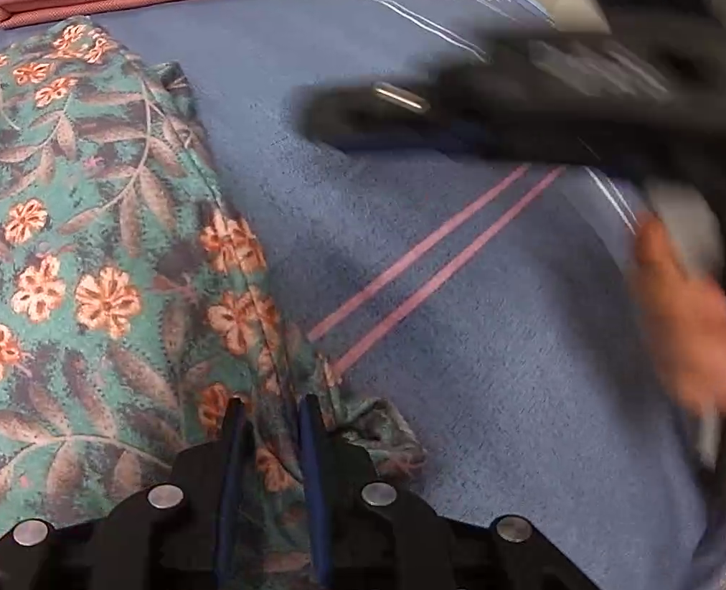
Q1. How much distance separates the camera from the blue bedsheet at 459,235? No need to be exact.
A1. About 0.20 m.

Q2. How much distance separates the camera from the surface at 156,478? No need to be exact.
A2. About 0.09 m.

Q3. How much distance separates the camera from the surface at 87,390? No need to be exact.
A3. About 0.09 m.

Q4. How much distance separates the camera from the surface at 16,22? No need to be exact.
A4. About 0.17 m.

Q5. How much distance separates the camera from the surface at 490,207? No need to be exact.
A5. About 0.22 m.

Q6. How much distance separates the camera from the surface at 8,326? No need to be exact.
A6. About 0.09 m.

